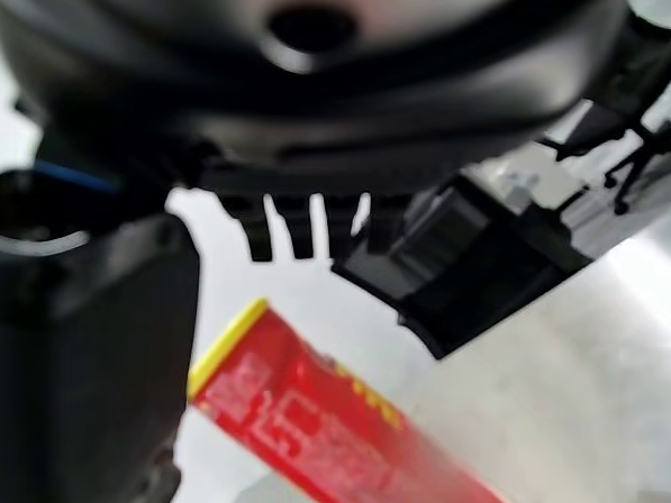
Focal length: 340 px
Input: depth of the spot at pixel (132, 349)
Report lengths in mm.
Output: Estimated at 60 mm.
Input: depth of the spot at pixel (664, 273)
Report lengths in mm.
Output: Estimated at 216 mm.
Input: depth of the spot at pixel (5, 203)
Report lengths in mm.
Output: Estimated at 50 mm.
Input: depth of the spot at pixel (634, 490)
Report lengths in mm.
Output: Estimated at 149 mm.
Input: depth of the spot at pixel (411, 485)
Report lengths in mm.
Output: Estimated at 135 mm.
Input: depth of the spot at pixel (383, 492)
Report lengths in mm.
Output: Estimated at 132 mm.
